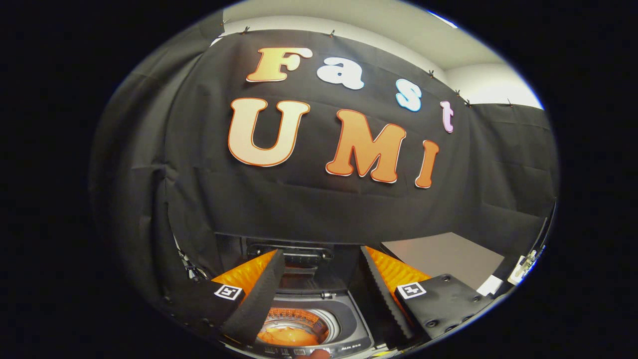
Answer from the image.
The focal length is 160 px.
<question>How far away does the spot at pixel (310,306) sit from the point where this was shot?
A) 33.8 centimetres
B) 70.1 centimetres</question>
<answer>A)</answer>
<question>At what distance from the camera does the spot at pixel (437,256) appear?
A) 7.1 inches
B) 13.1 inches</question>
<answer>B)</answer>
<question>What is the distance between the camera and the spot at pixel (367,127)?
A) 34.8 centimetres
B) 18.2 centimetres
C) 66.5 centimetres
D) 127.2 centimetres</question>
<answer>C)</answer>
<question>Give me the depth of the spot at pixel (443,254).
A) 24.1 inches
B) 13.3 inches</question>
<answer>B)</answer>
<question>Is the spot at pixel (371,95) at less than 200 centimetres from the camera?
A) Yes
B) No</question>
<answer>A)</answer>
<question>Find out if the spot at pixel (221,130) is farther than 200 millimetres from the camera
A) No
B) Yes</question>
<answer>B)</answer>
